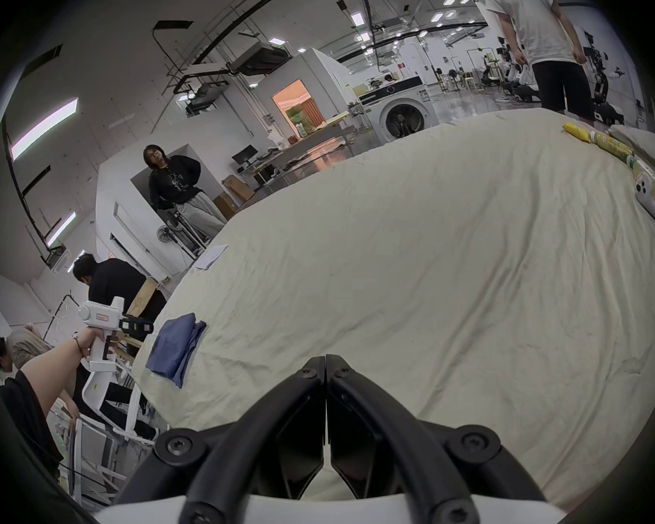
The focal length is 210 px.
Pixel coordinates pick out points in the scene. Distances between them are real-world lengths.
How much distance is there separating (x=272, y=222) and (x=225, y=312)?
0.41 m

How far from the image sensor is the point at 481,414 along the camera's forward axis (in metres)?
0.13

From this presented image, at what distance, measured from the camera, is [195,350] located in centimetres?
42.4

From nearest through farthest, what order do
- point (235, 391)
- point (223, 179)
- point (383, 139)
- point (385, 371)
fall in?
point (385, 371)
point (235, 391)
point (383, 139)
point (223, 179)

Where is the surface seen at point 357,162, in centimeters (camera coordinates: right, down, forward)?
(12.7, -43.2, 83.8)

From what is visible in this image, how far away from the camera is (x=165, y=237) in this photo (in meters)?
3.45

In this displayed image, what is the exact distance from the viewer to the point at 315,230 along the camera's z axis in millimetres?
537

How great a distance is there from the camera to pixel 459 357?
0.588 feet

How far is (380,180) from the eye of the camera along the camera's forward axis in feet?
1.87

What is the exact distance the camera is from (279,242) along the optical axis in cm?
59.9

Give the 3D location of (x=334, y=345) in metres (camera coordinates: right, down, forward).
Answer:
(0.009, 0.115, 0.274)

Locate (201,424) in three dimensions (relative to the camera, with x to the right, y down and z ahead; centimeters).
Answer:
(-22.8, 29.1, 25.6)

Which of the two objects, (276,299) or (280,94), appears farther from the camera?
(280,94)

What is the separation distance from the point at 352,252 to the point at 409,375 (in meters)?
0.25

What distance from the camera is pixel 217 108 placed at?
483.6cm

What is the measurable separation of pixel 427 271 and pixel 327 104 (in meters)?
6.88

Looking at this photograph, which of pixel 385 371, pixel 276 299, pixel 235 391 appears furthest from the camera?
pixel 276 299

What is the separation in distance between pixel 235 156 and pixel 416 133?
5.77 metres

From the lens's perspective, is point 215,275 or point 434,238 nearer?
point 434,238

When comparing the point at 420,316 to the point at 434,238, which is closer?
the point at 420,316

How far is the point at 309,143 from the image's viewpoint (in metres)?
1.67

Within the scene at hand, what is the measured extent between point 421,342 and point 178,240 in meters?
4.70

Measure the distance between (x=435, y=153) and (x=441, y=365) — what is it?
0.60 meters
